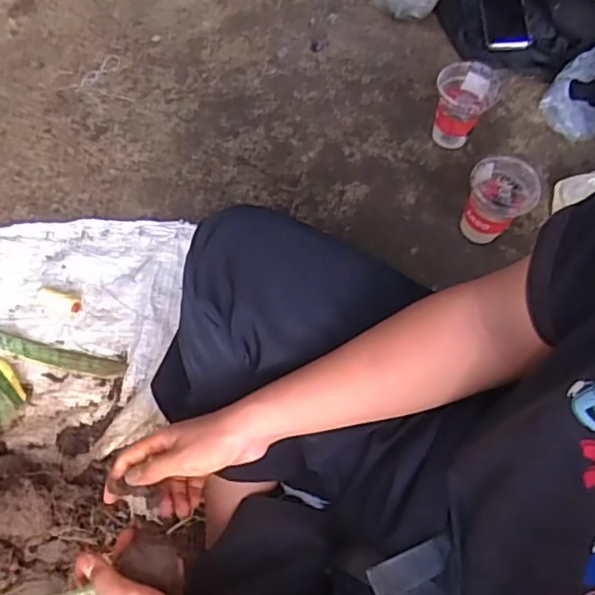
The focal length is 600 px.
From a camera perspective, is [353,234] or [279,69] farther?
[279,69]

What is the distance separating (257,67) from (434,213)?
1.356 ft

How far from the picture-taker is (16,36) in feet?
3.478

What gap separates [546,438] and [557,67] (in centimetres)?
94.0

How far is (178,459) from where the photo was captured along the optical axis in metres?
0.524

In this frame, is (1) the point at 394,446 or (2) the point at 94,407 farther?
(2) the point at 94,407

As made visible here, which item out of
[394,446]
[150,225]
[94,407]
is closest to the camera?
[394,446]

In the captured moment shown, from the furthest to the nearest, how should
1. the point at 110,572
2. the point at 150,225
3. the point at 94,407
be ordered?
the point at 150,225 > the point at 94,407 > the point at 110,572

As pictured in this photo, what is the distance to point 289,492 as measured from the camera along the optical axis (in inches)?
24.58

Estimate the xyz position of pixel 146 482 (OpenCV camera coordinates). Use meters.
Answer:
(-0.135, 0.165, 0.535)

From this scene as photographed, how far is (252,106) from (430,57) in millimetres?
361

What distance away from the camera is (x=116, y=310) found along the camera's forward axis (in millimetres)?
828

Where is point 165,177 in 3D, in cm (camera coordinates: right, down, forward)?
(-20.6, -18.6, 94.2)

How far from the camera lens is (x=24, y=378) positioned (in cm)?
77.7

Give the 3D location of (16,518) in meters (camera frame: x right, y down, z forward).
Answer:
(-0.299, 0.235, 0.632)

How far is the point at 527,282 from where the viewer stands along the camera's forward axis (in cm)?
42.8

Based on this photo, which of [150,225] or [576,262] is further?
[150,225]

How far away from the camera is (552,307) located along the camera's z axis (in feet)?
1.283

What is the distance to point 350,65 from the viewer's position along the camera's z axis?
1.090 m

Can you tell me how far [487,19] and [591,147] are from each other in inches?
13.82

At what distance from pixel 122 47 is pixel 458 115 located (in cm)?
59.0

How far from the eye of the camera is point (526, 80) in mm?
1103

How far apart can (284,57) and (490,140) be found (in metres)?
0.390
